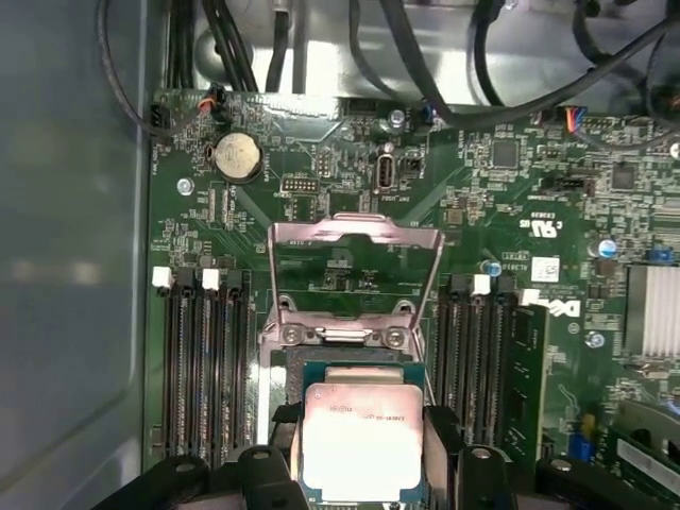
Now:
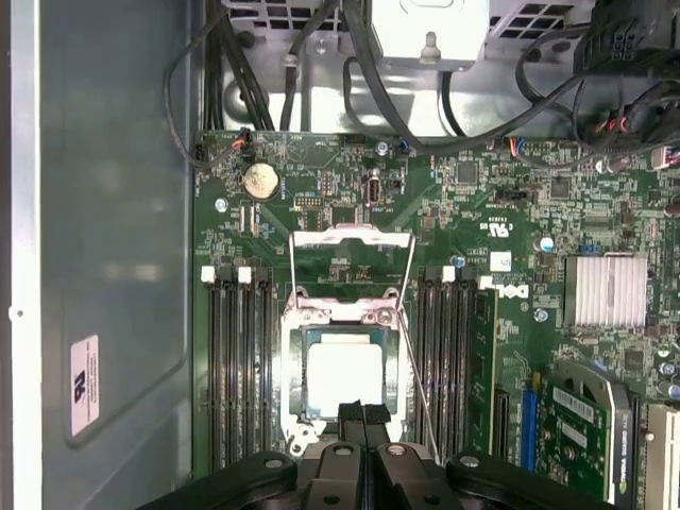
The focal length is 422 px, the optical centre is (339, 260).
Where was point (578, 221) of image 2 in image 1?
[646, 220]
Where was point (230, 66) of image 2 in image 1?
[202, 9]
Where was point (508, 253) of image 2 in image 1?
[555, 259]
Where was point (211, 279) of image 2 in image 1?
[167, 284]
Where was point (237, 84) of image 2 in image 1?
[211, 33]
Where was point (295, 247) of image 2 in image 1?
[277, 243]
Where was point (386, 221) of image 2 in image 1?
[399, 213]
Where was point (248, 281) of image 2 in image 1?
[215, 287]
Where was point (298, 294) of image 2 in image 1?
[281, 306]
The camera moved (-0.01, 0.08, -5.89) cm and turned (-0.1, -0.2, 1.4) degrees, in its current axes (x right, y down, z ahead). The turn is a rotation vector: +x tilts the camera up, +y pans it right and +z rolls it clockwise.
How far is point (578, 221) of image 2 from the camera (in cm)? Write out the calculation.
Match in image 1: (646, 220)
Lens distortion: small
With the camera's turn undone = (646, 220) rotated by (0.1, 0.2, -1.4) degrees = (647, 212)
Parallax in x = 647 - 578 = 69 px
Pixels from centre = 647 - 339 = 308 px
Depth = (focal length * move right - pixels from centre * move ahead) / parallax = (422 * (-0.01) - 308 * (-5.89)) / 69 = (-4.22 - (-1814.12)) / 69 = 1809.9 / 69 = 26.2 cm
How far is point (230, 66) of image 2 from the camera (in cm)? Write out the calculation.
Match in image 1: (202, 9)
Lens distortion: small
With the camera's turn undone = (202, 9) rotated by (0.1, 0.2, -1.4) degrees = (197, 12)
Parallax in y = 12 - 66 = -54 px
Pixels from centre = 12 - 260 = -248 px
Depth = (focal length * move down - pixels from centre * move ahead) / parallax = (422 * 0.08 - (-248) * (-5.89)) / (-54) = (33.76 - 1460.72) / (-54) = -1426.96 / (-54) = 26.4 cm
